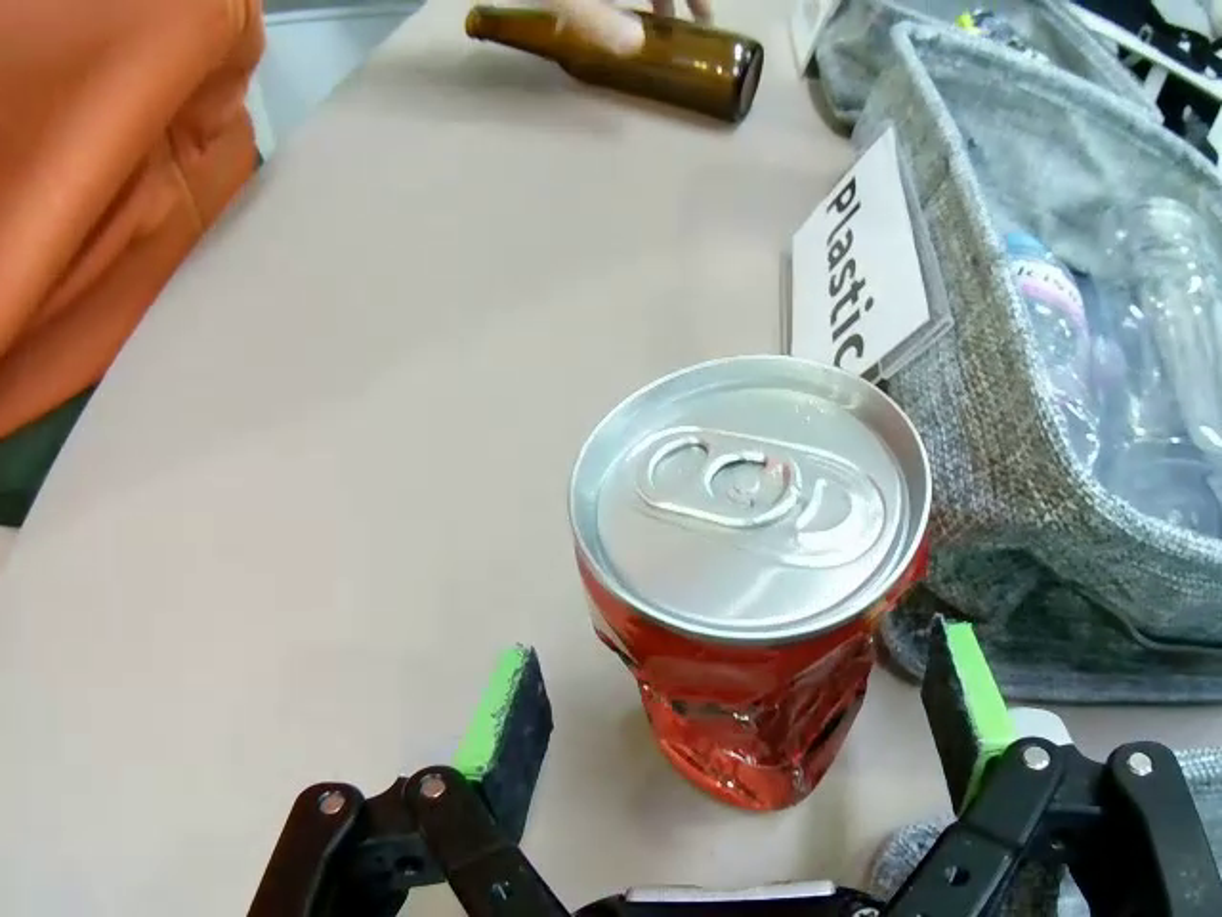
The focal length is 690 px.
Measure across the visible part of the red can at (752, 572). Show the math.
True size ~ 4.7 cm
Edges: (569, 488), (874, 629)
Size in the image = sqrt((874 - 569)**2 + (629 - 488)**2) = 336 px
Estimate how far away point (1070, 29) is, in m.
0.398
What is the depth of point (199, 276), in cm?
28.3
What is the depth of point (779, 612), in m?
0.083
